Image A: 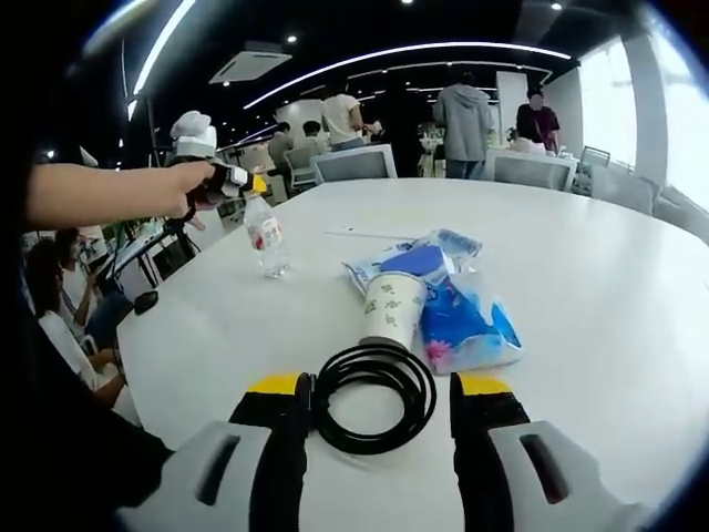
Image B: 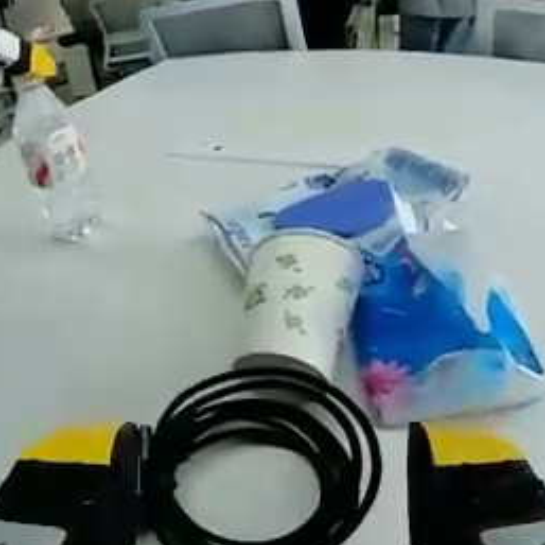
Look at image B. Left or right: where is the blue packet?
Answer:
right
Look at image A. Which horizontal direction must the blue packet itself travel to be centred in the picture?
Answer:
left
